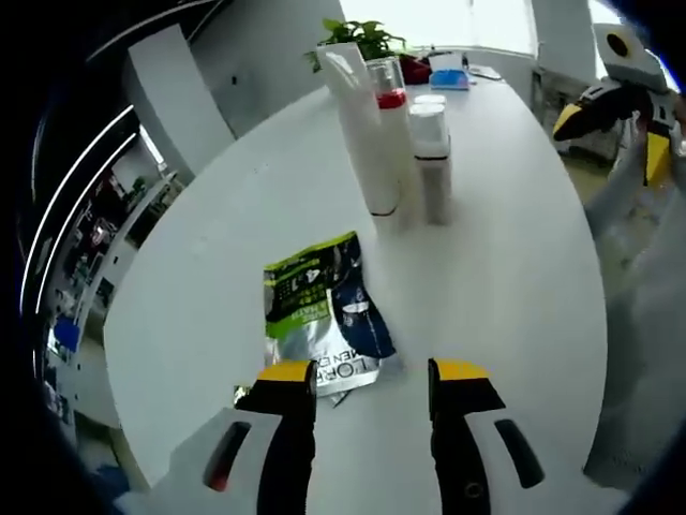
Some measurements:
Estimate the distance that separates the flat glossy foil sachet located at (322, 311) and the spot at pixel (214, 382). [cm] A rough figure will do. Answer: 15
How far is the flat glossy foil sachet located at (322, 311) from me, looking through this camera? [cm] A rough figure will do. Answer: 19
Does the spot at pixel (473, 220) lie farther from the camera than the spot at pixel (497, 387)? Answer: yes
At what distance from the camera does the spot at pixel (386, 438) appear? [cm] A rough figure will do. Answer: 13
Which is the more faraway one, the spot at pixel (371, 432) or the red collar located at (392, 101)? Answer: red collar located at (392, 101)
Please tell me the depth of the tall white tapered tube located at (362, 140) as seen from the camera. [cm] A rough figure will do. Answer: 14
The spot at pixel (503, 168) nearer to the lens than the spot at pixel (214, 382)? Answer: no
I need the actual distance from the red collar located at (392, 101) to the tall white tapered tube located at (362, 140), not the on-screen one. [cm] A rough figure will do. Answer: 6
